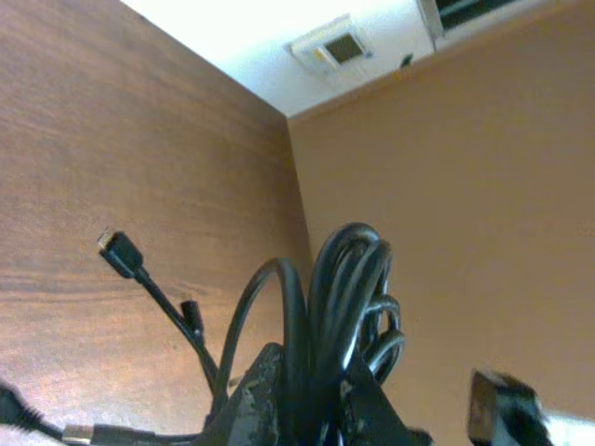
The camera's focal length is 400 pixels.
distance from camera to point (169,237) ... 54.5cm
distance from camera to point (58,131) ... 44.3cm
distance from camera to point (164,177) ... 56.6cm
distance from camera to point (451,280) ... 76.8cm
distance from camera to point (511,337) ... 70.5cm
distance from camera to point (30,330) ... 36.6cm
